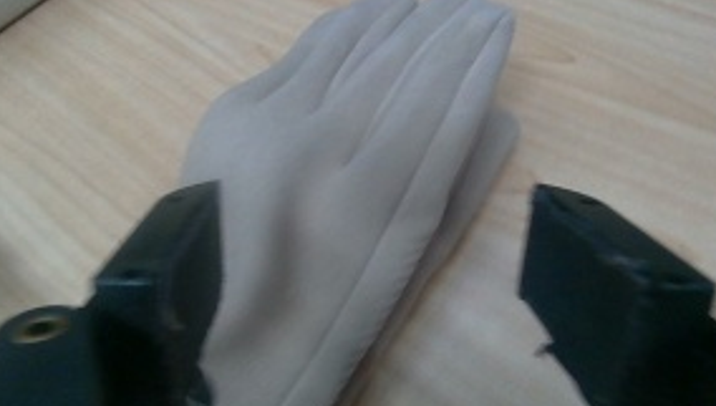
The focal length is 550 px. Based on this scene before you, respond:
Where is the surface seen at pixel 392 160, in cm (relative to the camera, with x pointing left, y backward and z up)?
(-1.0, -16.4, 1.3)

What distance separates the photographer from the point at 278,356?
0.148m

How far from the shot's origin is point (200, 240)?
8.6 centimetres

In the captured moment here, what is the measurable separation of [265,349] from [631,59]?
182 mm

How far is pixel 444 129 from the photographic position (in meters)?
0.167

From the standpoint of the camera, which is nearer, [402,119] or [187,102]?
[402,119]

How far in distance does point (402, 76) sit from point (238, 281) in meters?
0.084

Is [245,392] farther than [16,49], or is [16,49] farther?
[16,49]

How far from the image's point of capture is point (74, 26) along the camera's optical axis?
0.909 ft

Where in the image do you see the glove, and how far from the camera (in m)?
[354,210], 0.160 m

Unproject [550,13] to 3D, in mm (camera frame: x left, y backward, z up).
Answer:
(-84, -244, 82)

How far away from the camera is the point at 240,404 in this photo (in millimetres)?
143

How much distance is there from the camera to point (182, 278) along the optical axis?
0.076m

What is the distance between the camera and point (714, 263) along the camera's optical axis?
17.5cm

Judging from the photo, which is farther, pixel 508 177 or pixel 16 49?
pixel 16 49

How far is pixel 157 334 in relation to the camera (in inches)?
2.76
